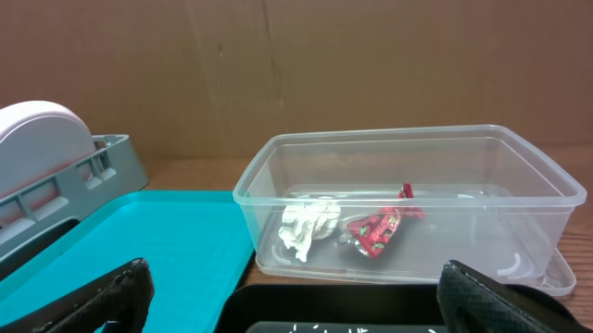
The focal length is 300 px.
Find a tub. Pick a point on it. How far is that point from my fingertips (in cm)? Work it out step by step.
Where the fingertips would meet: pixel (293, 275), depth ≈ 9.5 cm
Tub: pixel (407, 139), depth ≈ 42.0 cm
Forward = object depth − fingertip depth = 42.0 − 9.5 = 32.5 cm
Right of the fingertips ≈ 15.9 cm
Down from the fingertips ≈ -7.1 cm
Distance = √(forward² + right² + down²) = √(32.5² + 15.9² + (-7.1)²) = 36.9 cm
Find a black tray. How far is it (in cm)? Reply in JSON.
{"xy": [277, 301], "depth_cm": 28.0}
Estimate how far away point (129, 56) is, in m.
0.62
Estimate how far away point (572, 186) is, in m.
0.25
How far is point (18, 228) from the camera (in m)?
0.40
